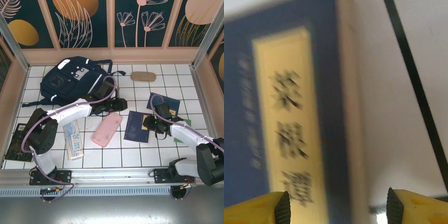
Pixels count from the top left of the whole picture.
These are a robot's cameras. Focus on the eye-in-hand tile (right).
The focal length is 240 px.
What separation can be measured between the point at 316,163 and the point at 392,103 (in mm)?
42

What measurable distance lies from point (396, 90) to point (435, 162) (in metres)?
0.03

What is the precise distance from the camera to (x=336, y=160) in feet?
0.33

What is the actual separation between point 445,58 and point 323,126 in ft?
0.18

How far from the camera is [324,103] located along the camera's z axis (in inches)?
3.92

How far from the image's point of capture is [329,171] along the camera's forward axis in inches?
4.08

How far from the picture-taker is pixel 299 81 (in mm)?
103

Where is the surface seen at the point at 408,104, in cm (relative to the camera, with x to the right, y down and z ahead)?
(3.0, -0.3, 10.2)

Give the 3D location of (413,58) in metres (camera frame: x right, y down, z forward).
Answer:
(0.032, -0.022, 0.099)

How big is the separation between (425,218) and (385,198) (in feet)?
0.14

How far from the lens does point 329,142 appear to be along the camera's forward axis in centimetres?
10.1

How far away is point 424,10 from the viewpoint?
9.5cm

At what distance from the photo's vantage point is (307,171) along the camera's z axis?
0.352 ft

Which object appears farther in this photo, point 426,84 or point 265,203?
point 426,84

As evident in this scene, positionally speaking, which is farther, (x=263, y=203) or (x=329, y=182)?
(x=329, y=182)

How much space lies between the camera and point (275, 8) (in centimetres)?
10.5

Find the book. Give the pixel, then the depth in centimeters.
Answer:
[248, 130], 11.9 centimeters

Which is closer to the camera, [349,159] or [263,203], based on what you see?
[263,203]
